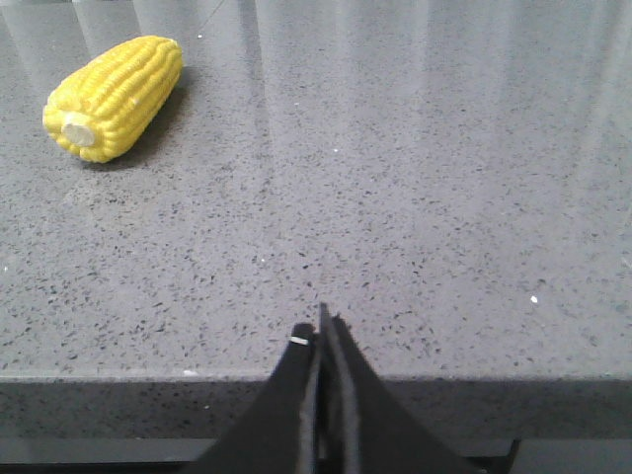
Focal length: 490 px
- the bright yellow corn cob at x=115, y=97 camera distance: 28 cm.
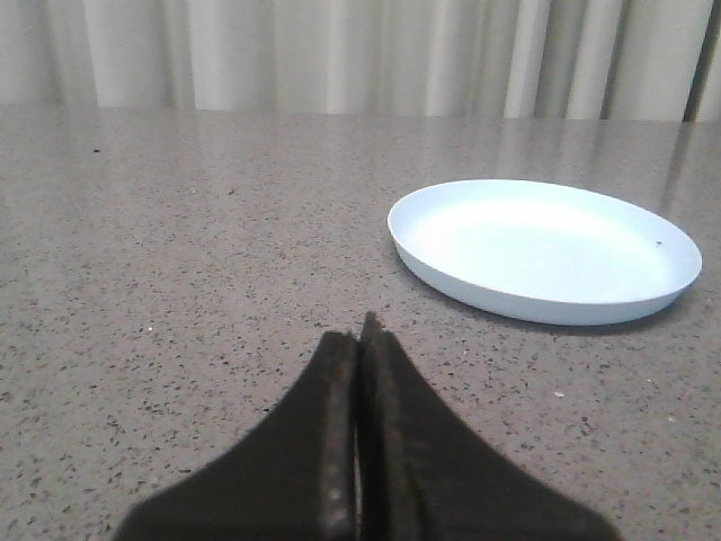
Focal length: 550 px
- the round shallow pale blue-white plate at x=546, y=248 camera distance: 37 cm.
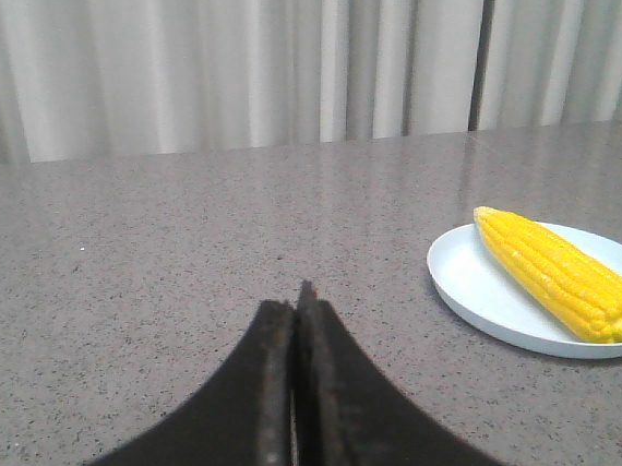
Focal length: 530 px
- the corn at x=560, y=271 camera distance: 40 cm.
